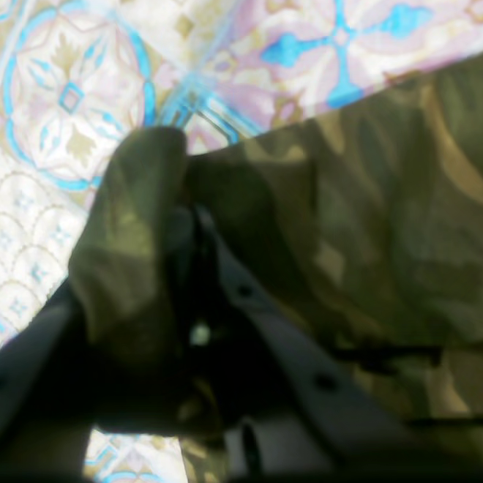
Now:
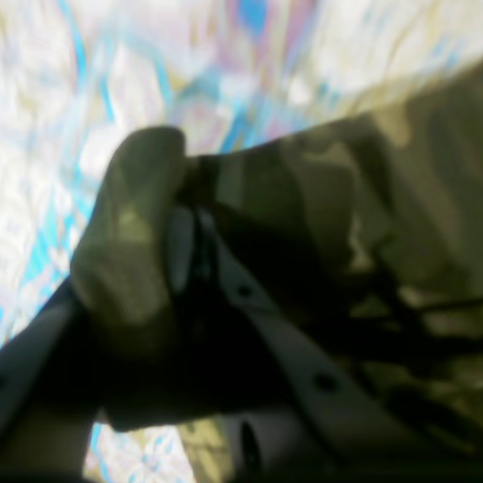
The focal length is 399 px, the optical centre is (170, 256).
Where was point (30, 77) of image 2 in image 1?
[88, 121]
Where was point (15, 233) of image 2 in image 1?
[40, 279]
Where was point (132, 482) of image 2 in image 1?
out of view
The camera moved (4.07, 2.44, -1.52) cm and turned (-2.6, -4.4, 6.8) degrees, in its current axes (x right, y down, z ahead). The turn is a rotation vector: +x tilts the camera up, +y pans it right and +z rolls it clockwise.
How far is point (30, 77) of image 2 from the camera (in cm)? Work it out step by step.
In image 1: (88, 121)
Lens distortion: small
Corrected for the turn = (88, 121) rotated by (2.6, 4.4, -6.8) degrees = (102, 112)
Parallax in x = 102 - 30 = 72 px
Pixels from centre = 102 - 170 = -68 px
Depth = (focal length * move right - pixels from centre * move ahead) / parallax = (399 * 4.07 - (-68) * (-1.52)) / 72 = (1623.93 - 103.36) / 72 = 1520.57 / 72 = 21.1 cm
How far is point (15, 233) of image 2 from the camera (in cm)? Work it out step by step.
In image 1: (40, 279)
Lens distortion: small
Corrected for the turn = (40, 279) rotated by (2.6, 4.4, -6.8) degrees = (76, 274)
Parallax in x = 76 - 15 = 61 px
Pixels from centre = 76 - 170 = -94 px
Depth = (focal length * move right - pixels from centre * move ahead) / parallax = (399 * 4.07 - (-94) * (-1.52)) / 61 = (1623.93 - 142.88) / 61 = 1481.05 / 61 = 24.3 cm
